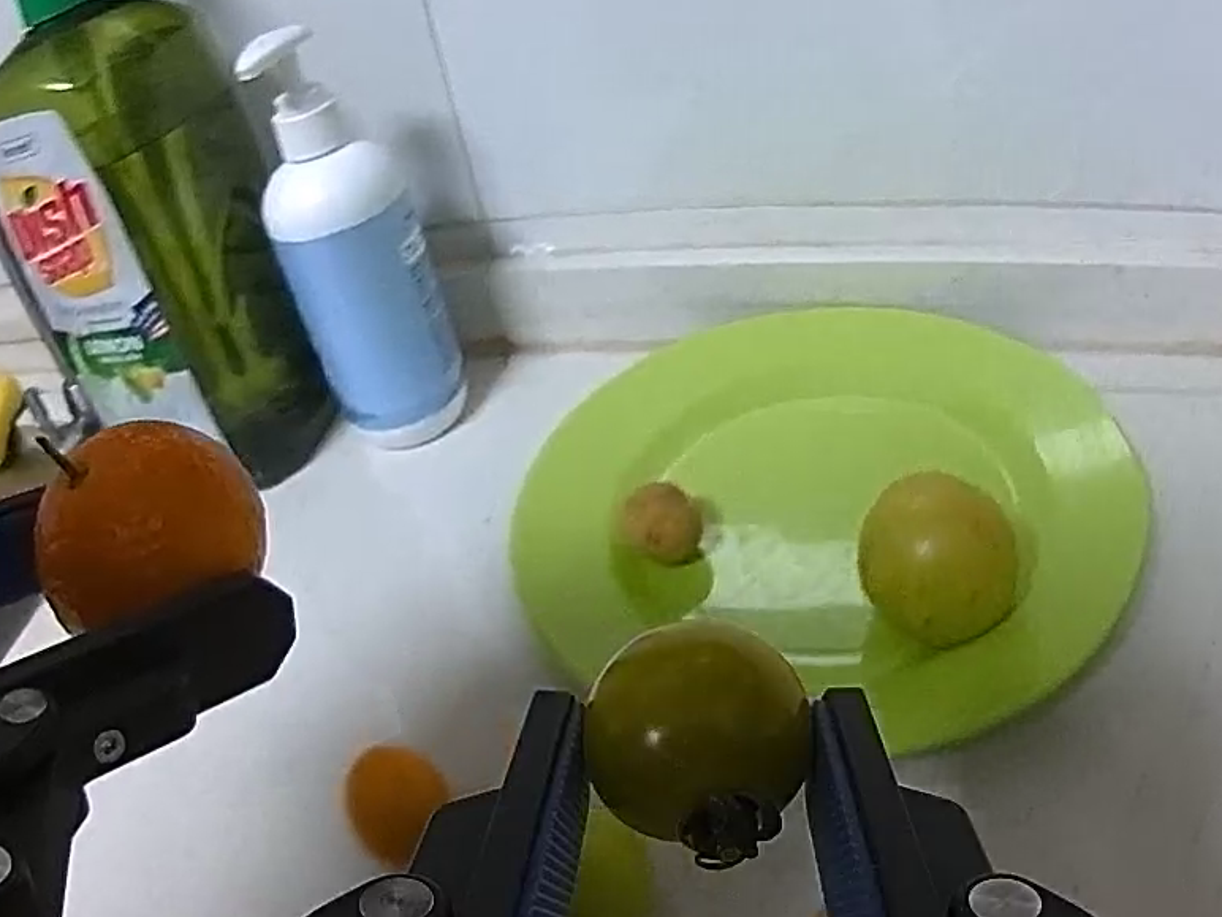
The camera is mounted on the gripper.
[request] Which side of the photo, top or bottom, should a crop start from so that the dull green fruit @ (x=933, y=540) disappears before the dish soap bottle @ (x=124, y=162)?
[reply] bottom
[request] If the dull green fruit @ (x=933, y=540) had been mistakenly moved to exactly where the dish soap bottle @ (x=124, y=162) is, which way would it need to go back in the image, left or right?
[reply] right
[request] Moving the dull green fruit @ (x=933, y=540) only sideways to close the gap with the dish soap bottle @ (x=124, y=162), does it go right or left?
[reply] left
